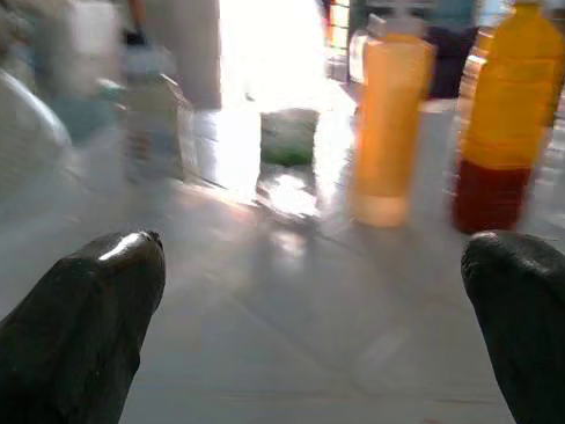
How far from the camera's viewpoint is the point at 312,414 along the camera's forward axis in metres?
0.209

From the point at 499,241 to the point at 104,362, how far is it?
2.90 inches

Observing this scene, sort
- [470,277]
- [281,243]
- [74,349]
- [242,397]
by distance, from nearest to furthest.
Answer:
[74,349]
[470,277]
[242,397]
[281,243]

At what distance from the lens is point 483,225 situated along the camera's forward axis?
392mm

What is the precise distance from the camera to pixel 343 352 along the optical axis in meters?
0.248

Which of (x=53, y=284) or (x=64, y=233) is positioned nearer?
(x=53, y=284)

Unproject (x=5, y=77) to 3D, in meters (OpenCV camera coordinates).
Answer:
(-0.647, -0.315, 1.080)

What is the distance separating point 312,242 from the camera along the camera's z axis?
1.220 ft

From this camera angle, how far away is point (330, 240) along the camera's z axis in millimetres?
378

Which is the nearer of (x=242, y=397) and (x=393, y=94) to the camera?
(x=242, y=397)

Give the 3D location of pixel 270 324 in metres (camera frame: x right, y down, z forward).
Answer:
(-0.007, 0.065, 0.268)

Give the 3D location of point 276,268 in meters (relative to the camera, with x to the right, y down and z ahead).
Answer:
(-0.005, 0.040, 0.331)

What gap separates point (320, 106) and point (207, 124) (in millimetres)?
413

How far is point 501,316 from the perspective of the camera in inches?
3.34

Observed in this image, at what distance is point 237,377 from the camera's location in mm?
228

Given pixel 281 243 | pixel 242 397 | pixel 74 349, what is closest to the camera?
pixel 74 349

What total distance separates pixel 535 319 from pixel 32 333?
2.95 inches

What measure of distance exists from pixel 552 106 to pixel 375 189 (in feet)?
0.482

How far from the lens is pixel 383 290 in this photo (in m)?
0.309

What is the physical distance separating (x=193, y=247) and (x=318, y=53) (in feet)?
0.570

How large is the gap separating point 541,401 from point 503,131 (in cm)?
32.6

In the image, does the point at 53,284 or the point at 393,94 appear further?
the point at 393,94

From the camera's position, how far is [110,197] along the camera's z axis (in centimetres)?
44.7
